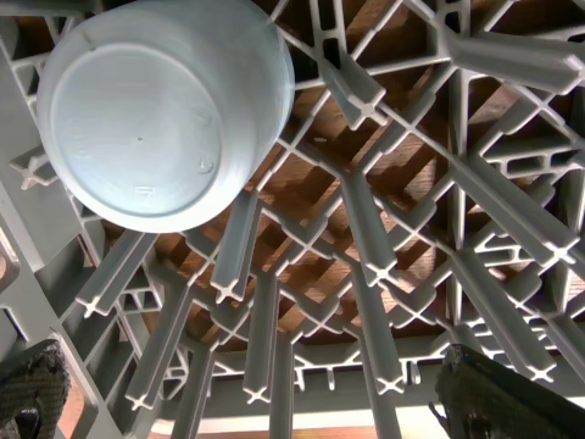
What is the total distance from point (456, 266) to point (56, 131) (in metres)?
0.192

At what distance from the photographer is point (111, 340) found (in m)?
0.248

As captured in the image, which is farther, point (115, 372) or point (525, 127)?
point (115, 372)

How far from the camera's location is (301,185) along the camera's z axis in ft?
0.724

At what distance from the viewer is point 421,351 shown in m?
0.257

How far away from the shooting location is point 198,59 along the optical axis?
89mm

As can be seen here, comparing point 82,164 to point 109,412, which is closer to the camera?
point 82,164

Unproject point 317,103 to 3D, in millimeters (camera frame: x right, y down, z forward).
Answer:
(11, -53, 184)

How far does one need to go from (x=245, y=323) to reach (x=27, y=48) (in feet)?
0.619

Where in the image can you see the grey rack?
(416, 244)

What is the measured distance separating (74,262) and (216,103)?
173 millimetres

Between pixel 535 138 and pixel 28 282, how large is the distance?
24.8 cm

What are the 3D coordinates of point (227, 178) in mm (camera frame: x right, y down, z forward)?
(-17, -11, 102)

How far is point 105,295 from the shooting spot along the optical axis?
146 millimetres

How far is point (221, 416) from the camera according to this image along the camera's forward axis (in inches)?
10.52

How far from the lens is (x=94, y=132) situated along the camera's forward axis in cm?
9.5

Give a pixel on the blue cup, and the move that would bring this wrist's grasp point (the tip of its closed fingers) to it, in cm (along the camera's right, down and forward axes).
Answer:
(165, 116), offset (-2.1, -5.9, -0.2)

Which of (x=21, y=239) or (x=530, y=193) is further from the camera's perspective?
(x=530, y=193)

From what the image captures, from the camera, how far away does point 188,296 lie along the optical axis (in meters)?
0.231
